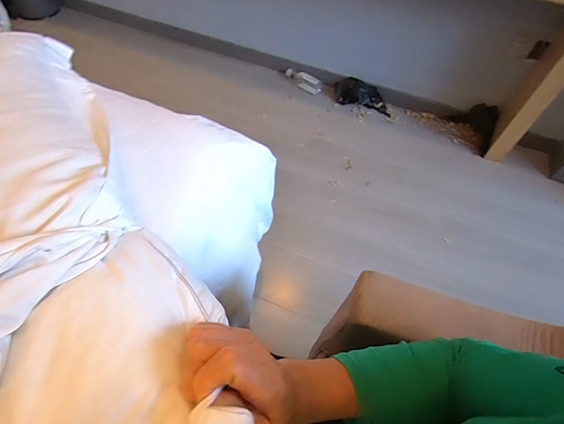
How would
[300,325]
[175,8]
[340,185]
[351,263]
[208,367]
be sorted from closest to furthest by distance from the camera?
[208,367], [300,325], [351,263], [340,185], [175,8]

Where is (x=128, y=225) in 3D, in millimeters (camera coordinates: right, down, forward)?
(-164, 15, 354)

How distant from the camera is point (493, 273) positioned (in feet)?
3.915

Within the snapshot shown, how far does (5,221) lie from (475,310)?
0.560 meters

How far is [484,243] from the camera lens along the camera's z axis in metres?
1.247

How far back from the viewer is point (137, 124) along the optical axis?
59.6 cm

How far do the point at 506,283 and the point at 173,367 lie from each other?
4.230ft

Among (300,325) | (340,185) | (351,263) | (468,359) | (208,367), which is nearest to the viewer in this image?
(208,367)

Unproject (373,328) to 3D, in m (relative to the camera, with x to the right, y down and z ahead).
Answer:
(0.123, 0.156, 0.448)

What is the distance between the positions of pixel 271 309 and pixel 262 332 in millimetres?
76

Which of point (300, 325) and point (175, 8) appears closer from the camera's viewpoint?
point (300, 325)

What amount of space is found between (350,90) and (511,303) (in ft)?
3.663

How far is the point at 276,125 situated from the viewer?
1493 mm

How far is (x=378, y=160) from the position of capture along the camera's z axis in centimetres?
145.6

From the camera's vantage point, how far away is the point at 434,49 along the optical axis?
1380mm

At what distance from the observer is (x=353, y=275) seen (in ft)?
3.701

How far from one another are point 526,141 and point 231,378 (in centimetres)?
170.3

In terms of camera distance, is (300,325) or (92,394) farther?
(300,325)

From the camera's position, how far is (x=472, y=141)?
5.002ft

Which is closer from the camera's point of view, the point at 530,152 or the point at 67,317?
the point at 67,317

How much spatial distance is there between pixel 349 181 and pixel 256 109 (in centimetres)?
53.3

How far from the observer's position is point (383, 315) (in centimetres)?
45.4

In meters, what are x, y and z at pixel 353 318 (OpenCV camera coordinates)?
(0.098, 0.145, 0.455)
